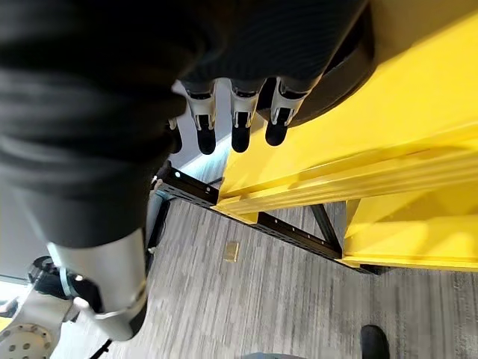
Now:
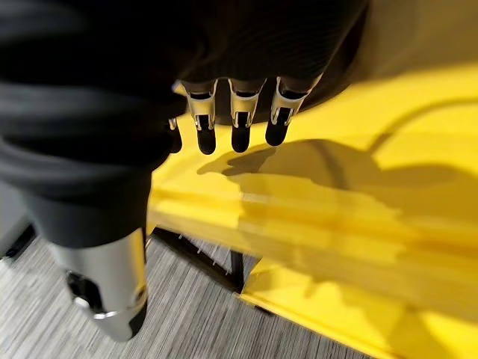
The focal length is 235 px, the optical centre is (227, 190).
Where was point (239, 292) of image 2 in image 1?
[340, 257]
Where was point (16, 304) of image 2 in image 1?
[156, 323]
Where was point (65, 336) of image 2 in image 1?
[203, 338]
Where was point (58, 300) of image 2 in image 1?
[186, 311]
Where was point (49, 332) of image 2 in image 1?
[189, 337]
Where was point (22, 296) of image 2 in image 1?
[158, 316]
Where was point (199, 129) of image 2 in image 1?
on the gripper
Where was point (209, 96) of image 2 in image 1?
on the gripper
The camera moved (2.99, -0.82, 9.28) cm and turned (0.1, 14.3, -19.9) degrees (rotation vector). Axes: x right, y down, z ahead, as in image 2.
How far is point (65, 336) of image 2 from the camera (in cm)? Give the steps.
Same point in image 1: (203, 338)
Lens distortion: small
With the camera's turn undone = (203, 338) rotated by (-0.1, -14.3, 19.9) degrees = (87, 323)
Parallax in x = 87 − 65 = 22 px
Pixels from centre = 87 − 227 = -140 px
Depth = (focal length × move right − pixels from centre × move ahead) ÷ parallax = (235 × 2.99 − (-140) × 9.28) ÷ 22 = (702.65 − (-1299.2)) ÷ 22 = 2001.85 ÷ 22 = 91.0 cm
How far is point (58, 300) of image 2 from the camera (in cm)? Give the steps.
Same point in image 1: (186, 311)
Lens distortion: small
With the camera's turn undone = (186, 311) rotated by (-0.1, -14.3, 19.9) degrees = (78, 290)
Parallax in x = 78 − 58 = 20 px
Pixels from centre = 78 − 227 = -149 px
Depth = (focal length × move right − pixels from centre × move ahead) ÷ parallax = (235 × 2.99 − (-149) × 9.28) ÷ 20 = (702.65 − (-1382.72)) ÷ 20 = 2085.37 ÷ 20 = 104.3 cm
